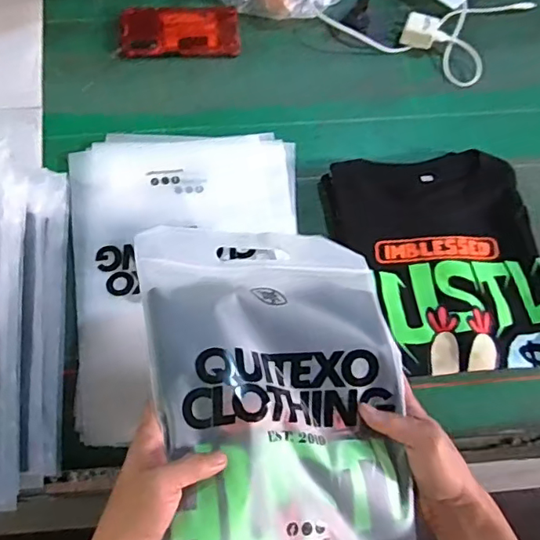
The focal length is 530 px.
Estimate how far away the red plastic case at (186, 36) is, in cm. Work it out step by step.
Endpoints: (119, 34), (239, 31)
True size ≈ 16.8 cm
Size in pixels = √((239 − 119)² + (34 − 31)²) = 120 px
Distance from the camera = focal length × true size / size in pixels = 530 × 16.8 / 120 = 74.2 cm
